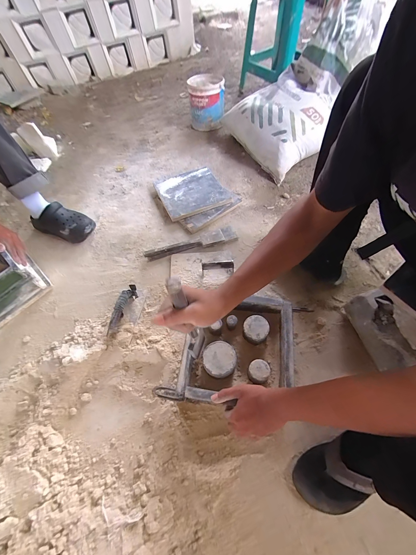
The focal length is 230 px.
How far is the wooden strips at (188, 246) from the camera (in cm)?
80.1
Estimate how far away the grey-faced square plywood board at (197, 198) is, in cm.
93.6
